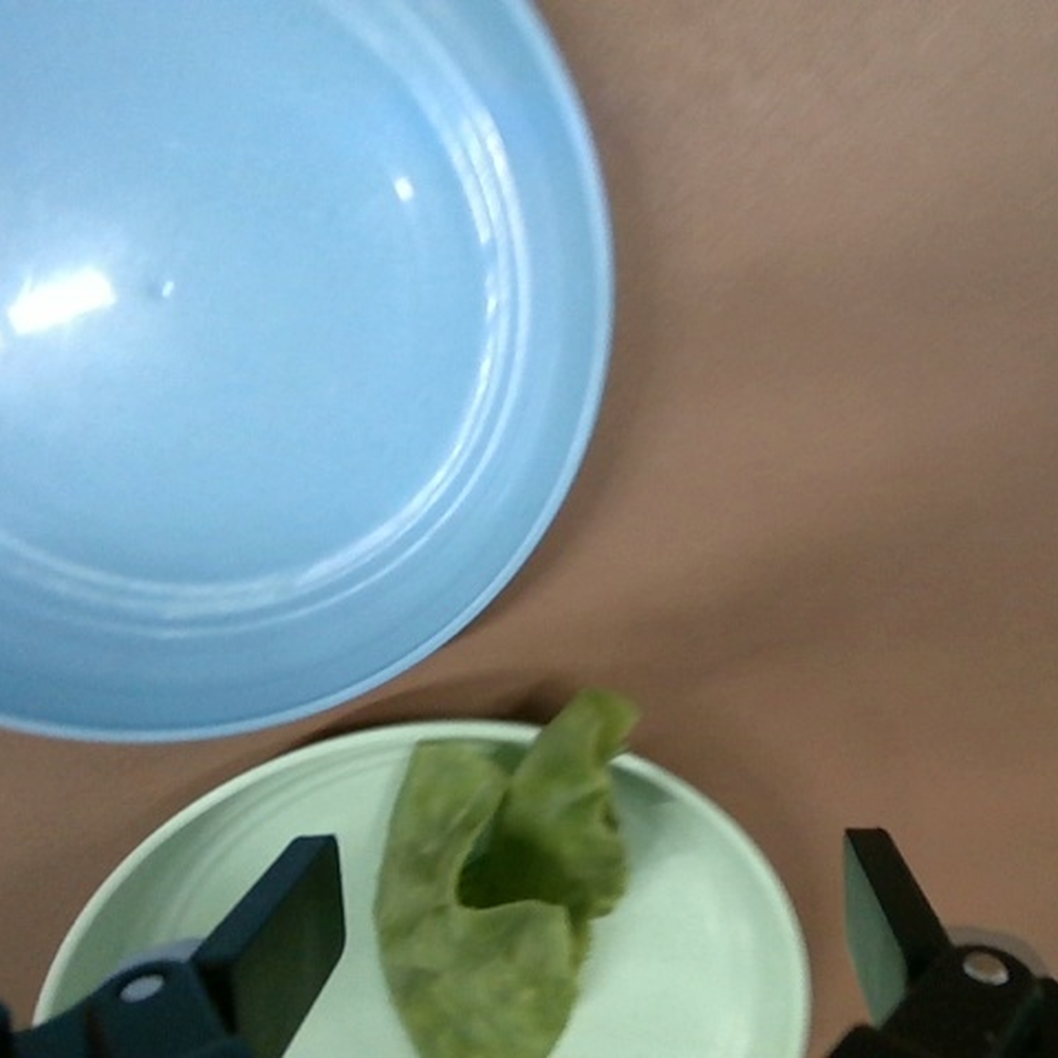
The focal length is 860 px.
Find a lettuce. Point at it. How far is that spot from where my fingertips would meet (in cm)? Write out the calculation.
Where the fingertips would meet: at (596, 843), depth ≈ 16.4 cm
Lettuce: at (503, 865), depth ≈ 21.9 cm
Ahead = object depth - fingertip depth = 21.9 - 16.4 = 5.5 cm
Right of the fingertips ≈ -2.8 cm
Down from the fingertips ≈ 2.6 cm
Total distance = sqrt(ahead^2 + right^2 + down^2) = sqrt(5.5^2 + (-2.8)^2 + 2.6^2) = 6.7 cm
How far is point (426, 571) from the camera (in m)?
0.200
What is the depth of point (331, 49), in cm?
18.2
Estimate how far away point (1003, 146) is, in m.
0.220
